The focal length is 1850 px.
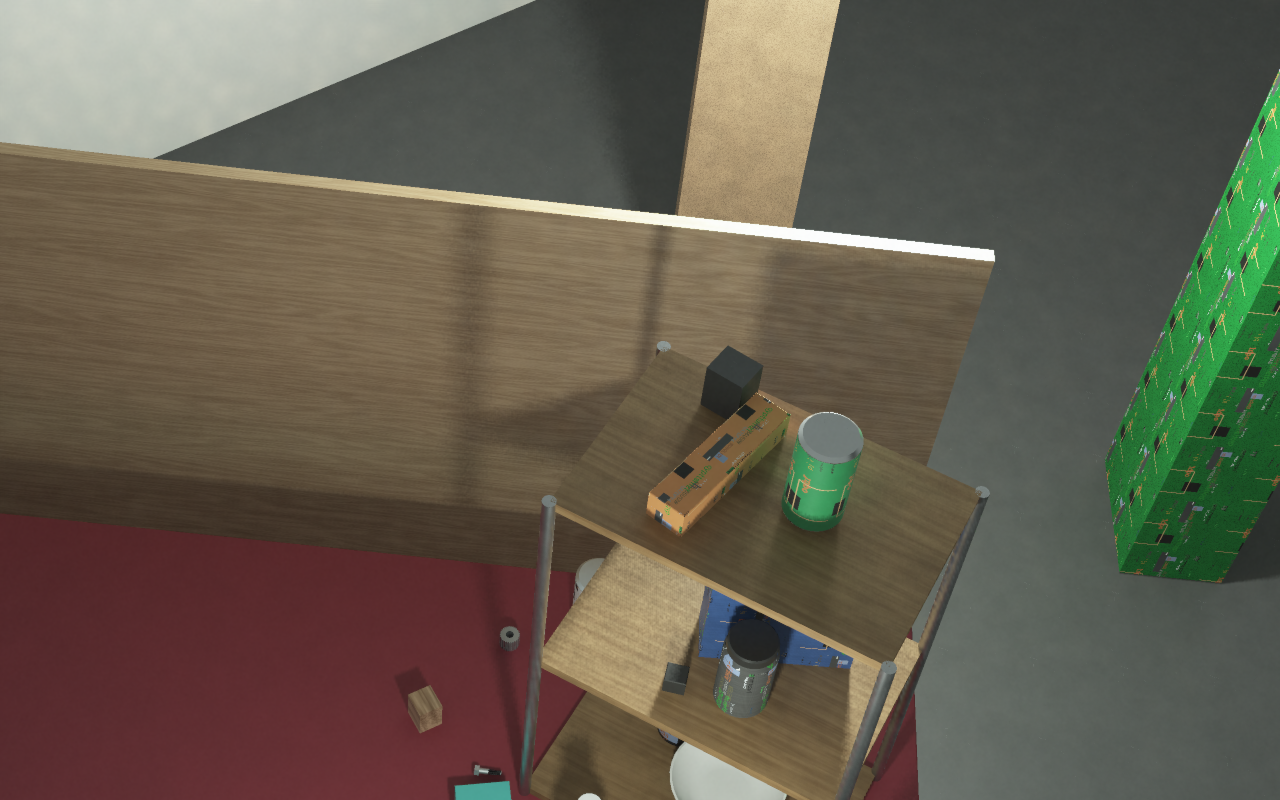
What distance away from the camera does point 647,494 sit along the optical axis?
1926 mm

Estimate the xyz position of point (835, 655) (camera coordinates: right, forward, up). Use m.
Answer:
(0.227, 2.145, -0.296)

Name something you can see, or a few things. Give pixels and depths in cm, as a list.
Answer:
- box (717, 464): 191.3 cm
- block (730, 382): 195.8 cm

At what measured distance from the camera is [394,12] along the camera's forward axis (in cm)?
445.0

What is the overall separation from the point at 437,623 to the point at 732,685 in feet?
1.975

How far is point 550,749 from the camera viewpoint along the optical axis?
7.880ft

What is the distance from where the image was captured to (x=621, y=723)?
243.6 centimetres

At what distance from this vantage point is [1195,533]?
3609mm

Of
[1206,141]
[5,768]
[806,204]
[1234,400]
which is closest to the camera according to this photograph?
[5,768]

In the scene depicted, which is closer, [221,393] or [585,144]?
[221,393]

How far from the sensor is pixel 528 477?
2748 millimetres

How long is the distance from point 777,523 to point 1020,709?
1.740 m

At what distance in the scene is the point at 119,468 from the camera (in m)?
2.795

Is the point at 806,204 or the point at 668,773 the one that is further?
the point at 806,204

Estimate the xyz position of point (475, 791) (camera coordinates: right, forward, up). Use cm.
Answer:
(-20.8, 233.2, -49.4)

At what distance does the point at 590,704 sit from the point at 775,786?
44.2 cm

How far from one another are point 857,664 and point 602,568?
1.064 ft

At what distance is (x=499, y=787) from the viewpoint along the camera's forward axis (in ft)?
7.674
